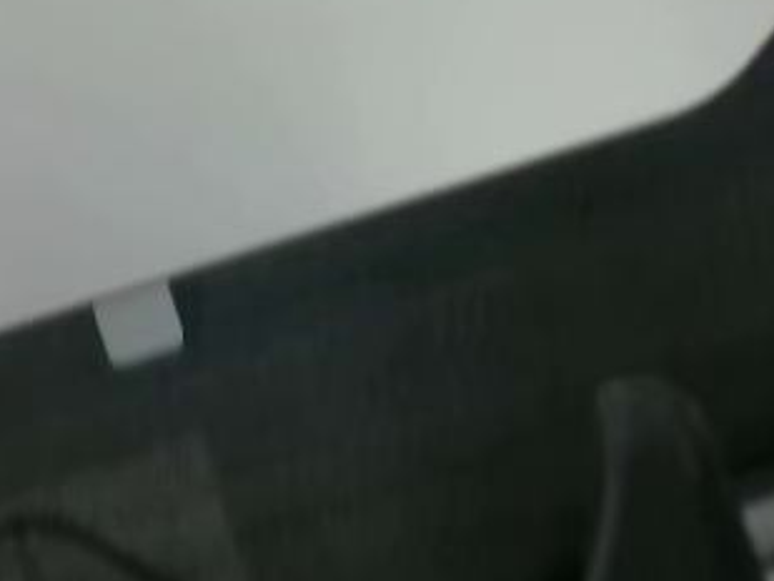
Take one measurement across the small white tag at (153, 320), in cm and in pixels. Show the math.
True span: about 7.3 cm
Edges: (102, 335), (181, 312)
Span in the image = sqrt((181 - 102)^2 + (335 - 312)^2) = 82 px
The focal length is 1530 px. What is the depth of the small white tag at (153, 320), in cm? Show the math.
Distance from the camera = focal length * true span / span in the image = 1530 * 7.3 / 82 = 136.2 cm
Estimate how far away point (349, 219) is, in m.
0.445
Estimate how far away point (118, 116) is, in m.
0.447
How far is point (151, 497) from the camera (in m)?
1.343
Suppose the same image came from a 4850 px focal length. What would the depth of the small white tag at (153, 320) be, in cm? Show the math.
Distance from the camera = focal length * true span / span in the image = 4850 * 7.3 / 82 = 431.8 cm
